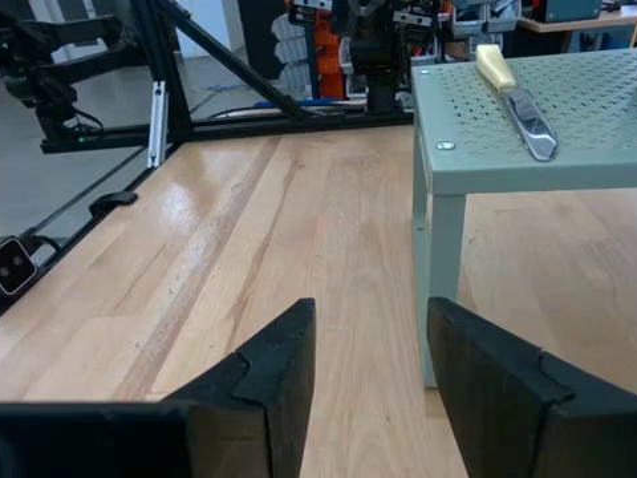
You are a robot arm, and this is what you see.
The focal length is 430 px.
Work out how far the knife is from the camera's viewpoint.
22.0 cm
Side offset from my fingertips to the knife?
Right by 9.4 cm
In image space from the wrist cam, does the gripper go up or down toward the knife?
Up
